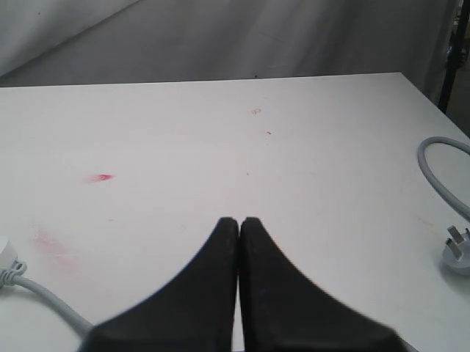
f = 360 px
Distance from the claw tips to the plug near 456,254 is estimated at 10 inches.
